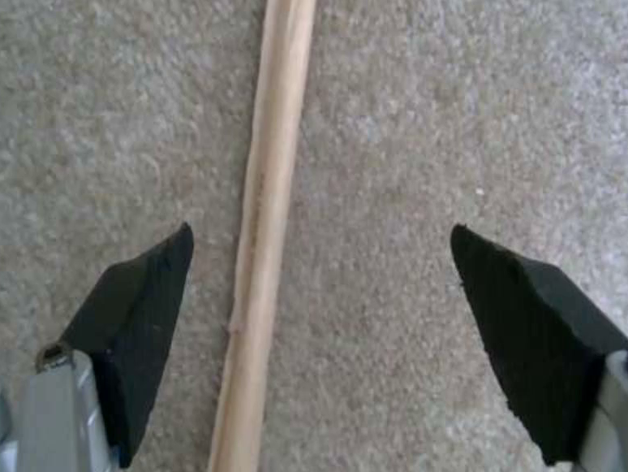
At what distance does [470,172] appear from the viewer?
0.560 ft

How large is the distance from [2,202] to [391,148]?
0.439ft

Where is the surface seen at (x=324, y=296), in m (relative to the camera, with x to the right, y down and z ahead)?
(0.003, 0.017, 0.148)

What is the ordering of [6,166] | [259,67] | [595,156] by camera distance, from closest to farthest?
1. [6,166]
2. [259,67]
3. [595,156]

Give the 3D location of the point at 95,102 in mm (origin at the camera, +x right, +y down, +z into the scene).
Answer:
(-71, -32, 123)

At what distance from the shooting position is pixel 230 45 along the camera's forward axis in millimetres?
140

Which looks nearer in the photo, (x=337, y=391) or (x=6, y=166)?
(x=6, y=166)

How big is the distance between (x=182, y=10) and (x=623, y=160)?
0.21m

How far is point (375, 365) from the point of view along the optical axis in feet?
0.51

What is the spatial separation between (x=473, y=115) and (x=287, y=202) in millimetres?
87

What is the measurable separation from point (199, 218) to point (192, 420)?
5.1cm

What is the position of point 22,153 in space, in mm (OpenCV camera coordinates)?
(-90, -19, 115)

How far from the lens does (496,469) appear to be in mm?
171

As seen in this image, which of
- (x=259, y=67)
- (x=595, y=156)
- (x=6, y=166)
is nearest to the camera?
(x=6, y=166)

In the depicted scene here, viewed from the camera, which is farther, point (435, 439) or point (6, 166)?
point (435, 439)

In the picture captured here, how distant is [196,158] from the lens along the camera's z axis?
133mm

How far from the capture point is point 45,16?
0.12 metres

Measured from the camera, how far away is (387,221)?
0.16m

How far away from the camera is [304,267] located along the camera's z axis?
0.15 metres

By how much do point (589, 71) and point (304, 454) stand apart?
0.19 meters

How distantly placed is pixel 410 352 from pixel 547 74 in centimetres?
11.7

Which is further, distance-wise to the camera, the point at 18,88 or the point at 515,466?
the point at 515,466

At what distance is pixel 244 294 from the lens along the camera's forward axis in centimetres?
13.7
